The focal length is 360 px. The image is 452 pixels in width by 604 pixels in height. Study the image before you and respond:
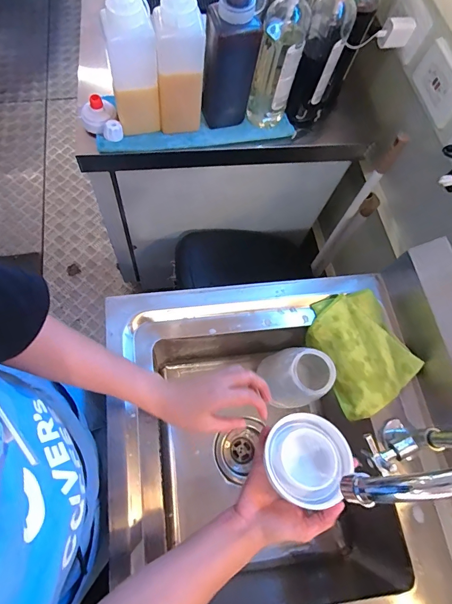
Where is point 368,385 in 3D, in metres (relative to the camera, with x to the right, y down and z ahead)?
(0.205, 0.121, 0.550)

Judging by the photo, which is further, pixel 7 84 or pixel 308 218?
pixel 7 84

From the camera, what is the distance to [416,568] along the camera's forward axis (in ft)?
1.627

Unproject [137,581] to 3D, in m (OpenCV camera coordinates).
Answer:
(-0.090, 0.279, 0.366)

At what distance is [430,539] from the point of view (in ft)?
1.697

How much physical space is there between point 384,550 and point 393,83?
852mm

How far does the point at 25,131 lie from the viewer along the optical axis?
1.644 meters

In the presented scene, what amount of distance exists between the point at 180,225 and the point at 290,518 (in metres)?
0.711

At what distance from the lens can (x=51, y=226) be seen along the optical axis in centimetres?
147.3

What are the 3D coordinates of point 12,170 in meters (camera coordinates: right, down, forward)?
(-0.996, -0.610, 1.574)

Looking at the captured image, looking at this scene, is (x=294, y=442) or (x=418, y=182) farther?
(x=418, y=182)

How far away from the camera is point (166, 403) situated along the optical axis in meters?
0.410

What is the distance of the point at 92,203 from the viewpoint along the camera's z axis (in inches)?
61.02

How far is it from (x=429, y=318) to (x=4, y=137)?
191.1 cm

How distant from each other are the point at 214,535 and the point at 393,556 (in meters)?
0.272

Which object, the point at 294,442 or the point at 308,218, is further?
the point at 308,218

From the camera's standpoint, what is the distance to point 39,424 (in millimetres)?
349

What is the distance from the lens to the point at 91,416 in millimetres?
555

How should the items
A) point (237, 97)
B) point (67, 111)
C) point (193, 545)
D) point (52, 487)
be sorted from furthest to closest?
point (67, 111) > point (237, 97) > point (193, 545) > point (52, 487)

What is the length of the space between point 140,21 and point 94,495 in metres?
0.660

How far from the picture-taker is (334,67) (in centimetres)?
65.1

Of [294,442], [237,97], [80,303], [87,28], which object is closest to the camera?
[294,442]

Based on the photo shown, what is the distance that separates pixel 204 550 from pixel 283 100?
70.9 cm
